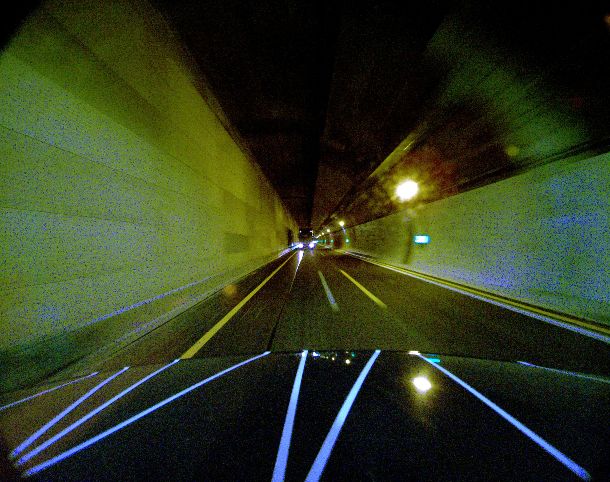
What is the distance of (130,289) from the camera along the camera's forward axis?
4.44 metres

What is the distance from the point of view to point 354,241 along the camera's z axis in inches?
1026

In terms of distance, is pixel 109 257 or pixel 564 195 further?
pixel 564 195

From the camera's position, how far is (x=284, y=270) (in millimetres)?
12610

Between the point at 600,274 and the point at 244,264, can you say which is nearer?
the point at 600,274

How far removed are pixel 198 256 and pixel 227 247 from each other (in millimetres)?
2744

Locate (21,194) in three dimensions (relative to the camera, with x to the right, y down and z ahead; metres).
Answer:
(-3.76, -0.64, 2.83)

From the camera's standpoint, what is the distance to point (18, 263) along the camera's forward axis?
2.77 metres

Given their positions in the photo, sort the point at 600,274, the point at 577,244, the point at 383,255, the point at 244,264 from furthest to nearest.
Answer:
the point at 383,255 > the point at 244,264 > the point at 577,244 > the point at 600,274

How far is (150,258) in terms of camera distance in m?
5.06

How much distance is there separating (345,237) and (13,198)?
31.0 metres

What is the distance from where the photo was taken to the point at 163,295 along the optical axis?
17.8 feet

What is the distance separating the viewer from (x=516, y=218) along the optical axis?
18.9 feet

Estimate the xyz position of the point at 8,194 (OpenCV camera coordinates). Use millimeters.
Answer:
(-3748, -612, 2697)

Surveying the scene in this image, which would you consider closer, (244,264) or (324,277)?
(324,277)

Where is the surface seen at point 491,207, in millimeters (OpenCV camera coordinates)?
(5575, -1069, 6427)

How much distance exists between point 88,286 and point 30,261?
0.87 metres

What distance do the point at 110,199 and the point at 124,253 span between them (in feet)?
3.53

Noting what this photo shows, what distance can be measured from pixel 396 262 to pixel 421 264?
263 cm

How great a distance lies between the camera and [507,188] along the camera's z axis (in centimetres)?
580

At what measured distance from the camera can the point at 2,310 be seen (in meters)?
2.58

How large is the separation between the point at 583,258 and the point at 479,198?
2.76 m

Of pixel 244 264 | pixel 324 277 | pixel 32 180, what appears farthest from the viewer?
pixel 244 264
